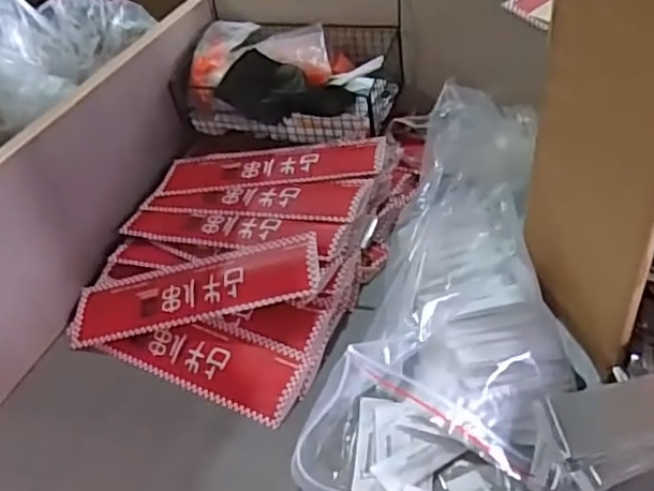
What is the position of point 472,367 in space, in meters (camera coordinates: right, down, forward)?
(0.123, 0.103, 0.559)

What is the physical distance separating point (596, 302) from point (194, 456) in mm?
361

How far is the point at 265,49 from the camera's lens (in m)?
0.847

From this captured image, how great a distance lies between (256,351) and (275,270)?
0.080m

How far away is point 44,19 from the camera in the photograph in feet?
3.356

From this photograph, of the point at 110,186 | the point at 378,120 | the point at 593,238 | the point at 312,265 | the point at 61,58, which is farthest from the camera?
the point at 61,58

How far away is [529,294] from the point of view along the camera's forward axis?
0.613 m

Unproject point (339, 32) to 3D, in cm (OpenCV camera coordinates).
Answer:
(1.6, -28.2, 87.4)

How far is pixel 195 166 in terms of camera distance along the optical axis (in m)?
0.823

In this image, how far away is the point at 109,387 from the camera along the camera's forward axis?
0.643 m

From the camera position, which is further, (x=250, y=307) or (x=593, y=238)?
(x=250, y=307)

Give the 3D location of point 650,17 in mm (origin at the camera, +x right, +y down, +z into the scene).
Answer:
(196, -138, 400)

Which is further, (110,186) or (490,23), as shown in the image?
(490,23)

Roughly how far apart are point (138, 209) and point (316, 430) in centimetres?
37.0

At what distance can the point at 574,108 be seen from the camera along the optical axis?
19.31 inches

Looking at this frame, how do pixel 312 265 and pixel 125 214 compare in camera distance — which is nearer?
pixel 312 265

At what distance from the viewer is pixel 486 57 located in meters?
1.067

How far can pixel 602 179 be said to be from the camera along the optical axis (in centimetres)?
48.1

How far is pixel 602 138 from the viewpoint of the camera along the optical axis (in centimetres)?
47.1

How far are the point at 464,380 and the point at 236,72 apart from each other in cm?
49.1

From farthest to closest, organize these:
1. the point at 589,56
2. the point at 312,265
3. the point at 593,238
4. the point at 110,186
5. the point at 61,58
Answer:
the point at 61,58 > the point at 110,186 > the point at 312,265 > the point at 593,238 > the point at 589,56

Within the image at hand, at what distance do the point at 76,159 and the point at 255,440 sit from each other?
1.127 ft

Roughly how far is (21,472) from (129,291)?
20.3 cm
